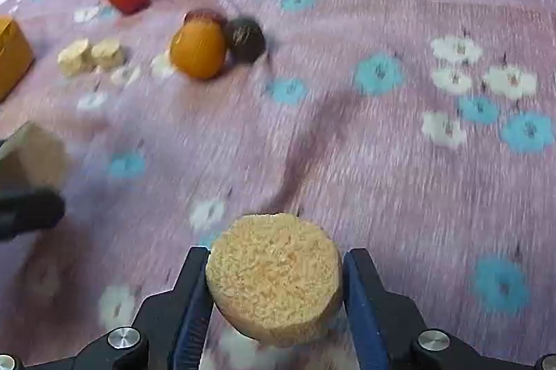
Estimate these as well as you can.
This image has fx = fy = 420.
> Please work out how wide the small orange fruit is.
3.0 cm
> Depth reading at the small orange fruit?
20.9 cm
